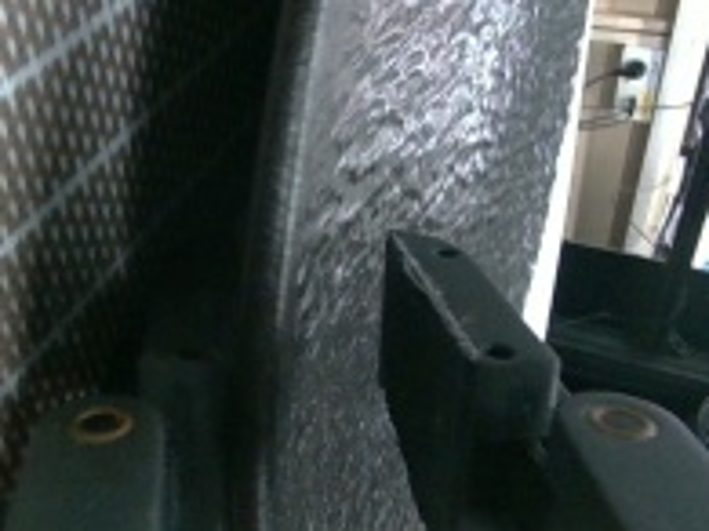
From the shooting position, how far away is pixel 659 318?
158.0 cm

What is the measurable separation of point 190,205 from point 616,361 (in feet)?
5.169

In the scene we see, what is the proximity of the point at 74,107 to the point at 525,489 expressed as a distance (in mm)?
55

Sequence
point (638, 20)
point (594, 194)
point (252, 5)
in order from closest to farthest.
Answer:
point (252, 5), point (638, 20), point (594, 194)

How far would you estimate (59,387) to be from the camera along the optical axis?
7.1cm

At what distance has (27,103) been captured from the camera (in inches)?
2.58

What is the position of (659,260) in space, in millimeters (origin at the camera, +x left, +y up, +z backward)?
(-566, 12, -1574)

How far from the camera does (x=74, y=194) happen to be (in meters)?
0.075

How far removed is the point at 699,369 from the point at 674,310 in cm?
11.3

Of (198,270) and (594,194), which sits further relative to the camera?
(594,194)

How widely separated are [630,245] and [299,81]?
1.982 metres

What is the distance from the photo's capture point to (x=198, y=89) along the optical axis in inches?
3.66

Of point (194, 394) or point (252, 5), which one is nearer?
point (194, 394)

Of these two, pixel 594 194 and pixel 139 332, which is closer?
pixel 139 332

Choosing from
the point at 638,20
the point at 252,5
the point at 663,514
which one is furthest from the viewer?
the point at 638,20

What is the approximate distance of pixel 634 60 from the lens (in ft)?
5.674

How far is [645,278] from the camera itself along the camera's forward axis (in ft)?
5.242

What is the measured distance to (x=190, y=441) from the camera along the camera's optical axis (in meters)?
0.071

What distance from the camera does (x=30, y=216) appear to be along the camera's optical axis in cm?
7.0

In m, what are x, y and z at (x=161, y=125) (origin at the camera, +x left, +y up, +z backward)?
(0.022, 0.016, -0.087)

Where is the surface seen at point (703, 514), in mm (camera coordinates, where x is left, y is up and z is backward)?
(-24, -18, -60)

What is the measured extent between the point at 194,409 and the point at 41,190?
25 mm
